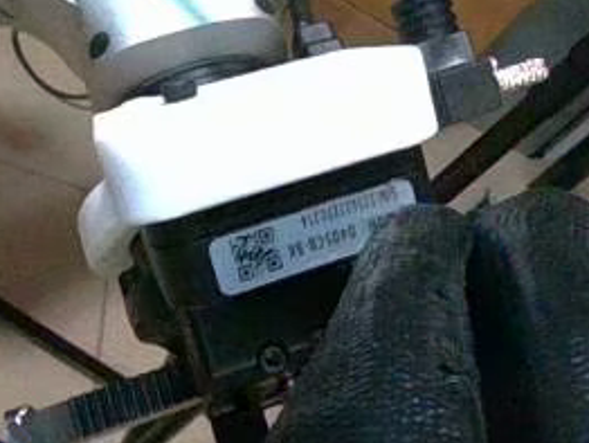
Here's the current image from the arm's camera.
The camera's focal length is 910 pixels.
What's the z-distance of pixel (239,345) from the camera? Use a full sentence. -> Seen from the camera, pixel (239,345) lies at a depth of 15.2 cm.
depth from camera for pixel (73,43)
Use a full sentence. -> The camera sees pixel (73,43) at a depth of 21.3 cm.
Distance from camera: which is greater, pixel (239,248) or pixel (437,349)? Use a full sentence. -> Of pixel (239,248) and pixel (437,349), the more distant from the viewpoint is pixel (239,248).
So is pixel (248,401) further from the camera than 10 cm, would you say? True or false? -> true
Let me know the depth of pixel (295,300). Use a full sentence. -> The depth of pixel (295,300) is 15.1 cm.
How far into the scene is pixel (257,210), counting from the camera? Use a full sentence. -> The scene depth at pixel (257,210) is 14.5 cm.
